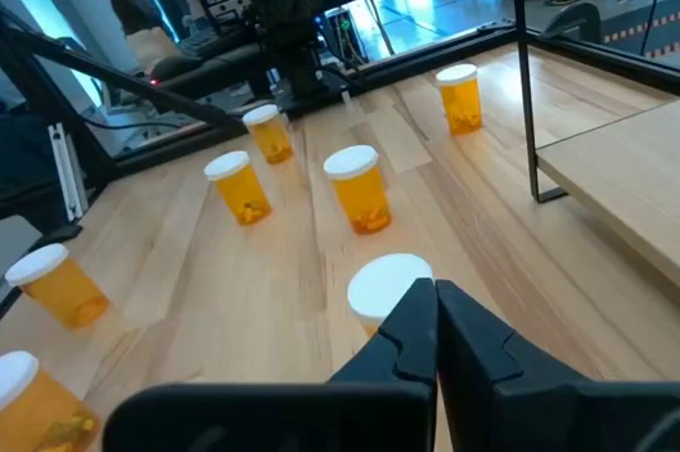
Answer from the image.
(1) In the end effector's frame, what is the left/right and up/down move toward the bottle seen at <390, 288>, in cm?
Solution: Shift 1.5 cm to the left and 4.7 cm down.
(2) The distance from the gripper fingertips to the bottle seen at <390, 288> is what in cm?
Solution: 10.0 cm from the fingertips.
